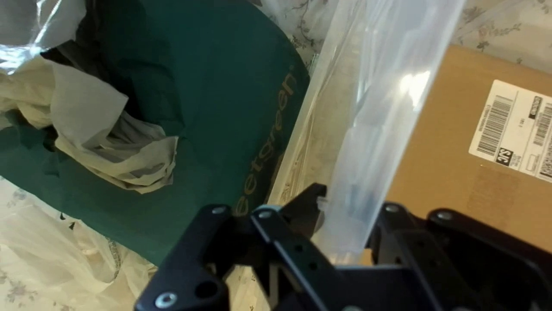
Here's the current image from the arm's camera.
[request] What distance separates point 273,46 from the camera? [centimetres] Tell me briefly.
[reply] Point 273,46 sits about 39.0 centimetres away.
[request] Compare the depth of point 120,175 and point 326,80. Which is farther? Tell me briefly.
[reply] It would be point 326,80.
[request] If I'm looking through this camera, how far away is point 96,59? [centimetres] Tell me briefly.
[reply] Approximately 25.9 centimetres.
